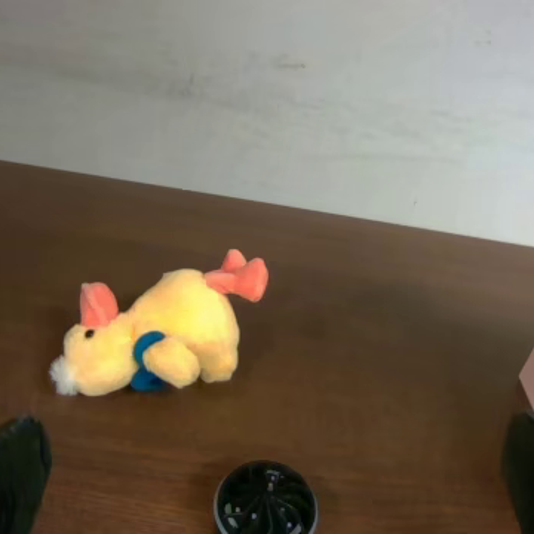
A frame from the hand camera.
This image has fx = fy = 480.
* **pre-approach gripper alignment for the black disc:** Left by 0.006 m, down by 0.136 m
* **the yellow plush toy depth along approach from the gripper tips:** 0.177 m
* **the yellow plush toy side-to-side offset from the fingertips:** Left by 0.082 m
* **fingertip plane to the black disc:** 0.091 m
